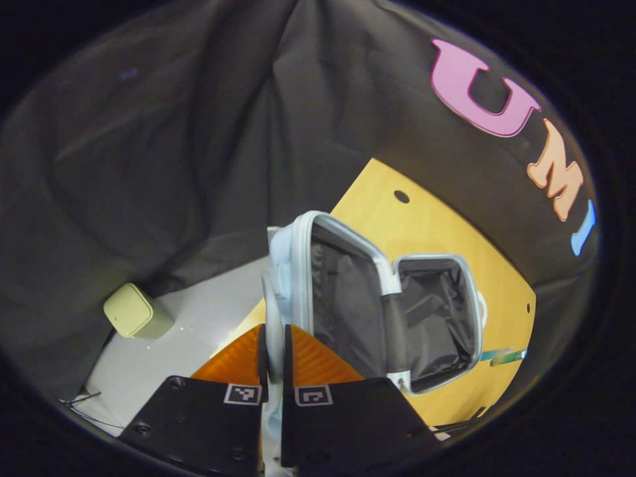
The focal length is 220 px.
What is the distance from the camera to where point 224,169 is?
61.2cm

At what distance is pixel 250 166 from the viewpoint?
68.4 centimetres

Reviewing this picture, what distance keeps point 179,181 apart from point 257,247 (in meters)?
0.611

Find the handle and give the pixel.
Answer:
(273, 311)

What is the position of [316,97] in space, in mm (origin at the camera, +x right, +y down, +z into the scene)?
(19, -502, 528)

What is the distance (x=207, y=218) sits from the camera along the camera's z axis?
27.36 inches

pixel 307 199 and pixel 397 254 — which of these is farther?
pixel 307 199

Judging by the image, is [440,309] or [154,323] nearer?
[440,309]

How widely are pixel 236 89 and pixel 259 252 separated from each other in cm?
85.6

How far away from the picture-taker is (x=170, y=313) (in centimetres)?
75.2

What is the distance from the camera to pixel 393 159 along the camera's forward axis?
2.074ft

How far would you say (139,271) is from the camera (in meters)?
0.538

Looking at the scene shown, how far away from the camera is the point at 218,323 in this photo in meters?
0.805

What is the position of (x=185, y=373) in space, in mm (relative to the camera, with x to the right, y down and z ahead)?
(-548, 689, 615)

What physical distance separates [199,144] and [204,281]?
0.730 meters

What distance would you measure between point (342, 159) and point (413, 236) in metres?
0.411

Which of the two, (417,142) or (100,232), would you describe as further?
(417,142)

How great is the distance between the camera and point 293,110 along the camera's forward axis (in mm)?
587
